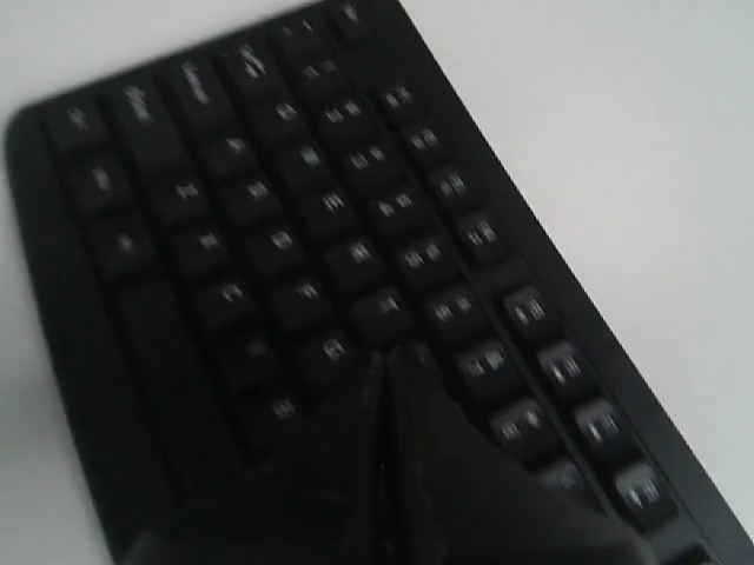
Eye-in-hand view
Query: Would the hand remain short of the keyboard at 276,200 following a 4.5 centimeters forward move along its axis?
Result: Yes.
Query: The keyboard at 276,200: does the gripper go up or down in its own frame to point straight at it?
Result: Up.
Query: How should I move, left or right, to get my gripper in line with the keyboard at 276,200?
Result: Left.
